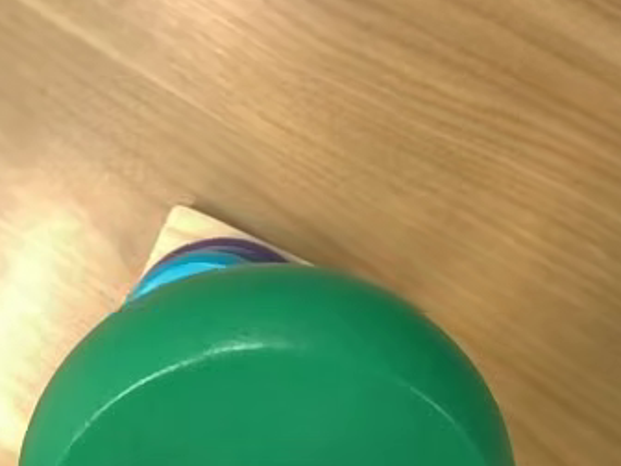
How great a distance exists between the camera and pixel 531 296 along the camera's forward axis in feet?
1.011

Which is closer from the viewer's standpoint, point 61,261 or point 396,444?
point 396,444

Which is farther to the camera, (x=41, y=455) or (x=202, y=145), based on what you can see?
(x=202, y=145)

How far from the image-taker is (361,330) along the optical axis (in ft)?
0.270

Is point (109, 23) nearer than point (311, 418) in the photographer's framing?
No

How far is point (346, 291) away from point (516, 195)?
240 mm

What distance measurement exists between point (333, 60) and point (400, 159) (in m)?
0.051

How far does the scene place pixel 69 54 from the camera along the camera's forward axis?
31.1cm

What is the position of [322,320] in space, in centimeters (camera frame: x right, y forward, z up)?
(0.1, 8.1, -1.0)

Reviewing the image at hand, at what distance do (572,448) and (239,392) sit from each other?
10.42 inches

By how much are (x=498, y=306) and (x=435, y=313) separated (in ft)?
0.087

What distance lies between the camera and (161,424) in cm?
7.9

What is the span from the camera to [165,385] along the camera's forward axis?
0.078 meters

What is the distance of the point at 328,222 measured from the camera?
0.308 m

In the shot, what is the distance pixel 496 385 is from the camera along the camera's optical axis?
0.305m

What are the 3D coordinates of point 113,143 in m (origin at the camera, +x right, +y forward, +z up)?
(-0.085, 0.309, 0.038)

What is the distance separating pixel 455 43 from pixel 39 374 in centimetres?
22.8

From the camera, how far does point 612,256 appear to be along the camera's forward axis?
1.017 feet

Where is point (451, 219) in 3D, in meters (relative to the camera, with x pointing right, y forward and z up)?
(0.059, 0.310, 0.005)

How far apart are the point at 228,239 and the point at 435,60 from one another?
0.391 ft

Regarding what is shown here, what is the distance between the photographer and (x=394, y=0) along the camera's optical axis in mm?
315
